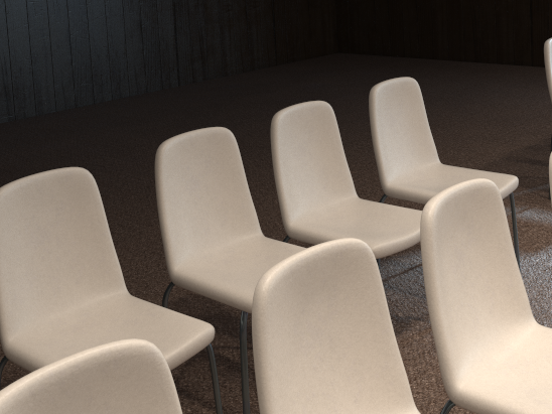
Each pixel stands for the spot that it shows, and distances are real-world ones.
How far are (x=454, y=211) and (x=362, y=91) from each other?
638 centimetres

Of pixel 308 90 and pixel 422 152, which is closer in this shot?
pixel 422 152

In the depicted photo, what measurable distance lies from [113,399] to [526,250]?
3.11 meters

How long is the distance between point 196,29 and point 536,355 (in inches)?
303

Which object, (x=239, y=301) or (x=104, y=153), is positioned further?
(x=104, y=153)

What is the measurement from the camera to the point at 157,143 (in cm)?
701

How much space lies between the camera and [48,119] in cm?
822

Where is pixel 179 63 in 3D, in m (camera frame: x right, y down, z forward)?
(-1.05, -1.53, 9.50)

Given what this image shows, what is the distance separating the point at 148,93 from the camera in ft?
30.3

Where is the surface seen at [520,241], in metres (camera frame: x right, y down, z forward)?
(1.21, 0.17, 4.48)

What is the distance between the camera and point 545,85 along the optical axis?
8332 millimetres

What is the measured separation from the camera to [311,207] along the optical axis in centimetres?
359

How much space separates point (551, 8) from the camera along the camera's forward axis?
903cm

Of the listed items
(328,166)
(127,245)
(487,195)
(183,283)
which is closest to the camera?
(487,195)

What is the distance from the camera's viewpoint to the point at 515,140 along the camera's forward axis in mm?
6389

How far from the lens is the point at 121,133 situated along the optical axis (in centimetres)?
744

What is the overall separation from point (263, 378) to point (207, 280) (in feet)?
3.78

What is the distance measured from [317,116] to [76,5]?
18.1 ft

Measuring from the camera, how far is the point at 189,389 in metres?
3.33

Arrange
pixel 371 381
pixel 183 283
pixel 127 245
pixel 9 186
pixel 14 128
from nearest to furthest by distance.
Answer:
1. pixel 371 381
2. pixel 9 186
3. pixel 183 283
4. pixel 127 245
5. pixel 14 128

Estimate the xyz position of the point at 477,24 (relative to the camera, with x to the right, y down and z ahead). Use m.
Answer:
(2.28, -2.02, 9.72)

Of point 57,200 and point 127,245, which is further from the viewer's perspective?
point 127,245

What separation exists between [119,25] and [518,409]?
7.41 m
